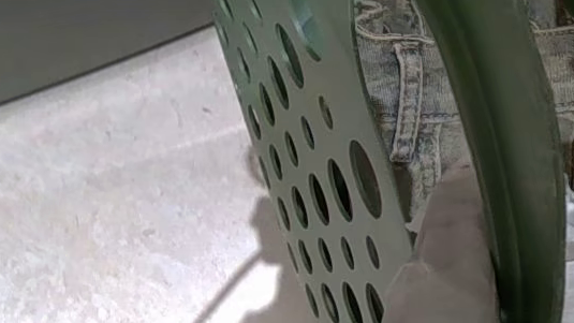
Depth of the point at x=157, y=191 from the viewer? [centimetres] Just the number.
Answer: 70.1
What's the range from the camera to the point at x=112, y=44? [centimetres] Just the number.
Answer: 67.9
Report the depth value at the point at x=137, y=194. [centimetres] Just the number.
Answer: 70.1
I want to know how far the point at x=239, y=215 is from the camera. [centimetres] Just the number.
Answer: 69.4
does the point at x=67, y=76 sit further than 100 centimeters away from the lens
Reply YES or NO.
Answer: NO
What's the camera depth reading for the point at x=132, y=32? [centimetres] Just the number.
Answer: 66.8
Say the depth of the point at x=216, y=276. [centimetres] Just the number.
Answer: 68.3
